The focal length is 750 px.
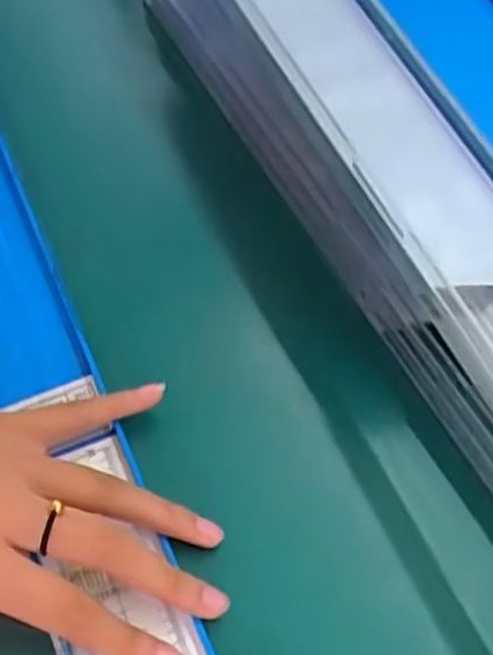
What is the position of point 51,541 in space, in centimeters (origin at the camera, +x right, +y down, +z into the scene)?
(-7.3, 8.0, 27.0)

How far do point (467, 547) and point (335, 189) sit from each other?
0.544 feet

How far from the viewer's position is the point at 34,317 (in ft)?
1.191

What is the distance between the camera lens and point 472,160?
314mm

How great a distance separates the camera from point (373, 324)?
1.210ft

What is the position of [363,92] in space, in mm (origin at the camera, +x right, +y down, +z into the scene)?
(51, -102, 356)

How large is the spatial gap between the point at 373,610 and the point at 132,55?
346 millimetres

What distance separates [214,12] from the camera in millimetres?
400

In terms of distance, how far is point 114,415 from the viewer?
32.4 cm

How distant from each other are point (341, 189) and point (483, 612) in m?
0.189

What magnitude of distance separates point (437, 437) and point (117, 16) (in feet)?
1.057

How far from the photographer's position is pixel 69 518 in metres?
0.273

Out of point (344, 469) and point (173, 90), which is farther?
point (173, 90)

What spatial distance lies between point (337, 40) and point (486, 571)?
248 mm

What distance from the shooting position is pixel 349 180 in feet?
1.065

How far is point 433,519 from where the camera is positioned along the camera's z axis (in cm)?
32.1

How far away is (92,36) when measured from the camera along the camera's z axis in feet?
1.622

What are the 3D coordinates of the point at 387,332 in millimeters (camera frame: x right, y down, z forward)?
(66, 4, 364)

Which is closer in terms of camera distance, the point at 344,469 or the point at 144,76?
the point at 344,469

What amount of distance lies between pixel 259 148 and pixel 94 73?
0.479 ft
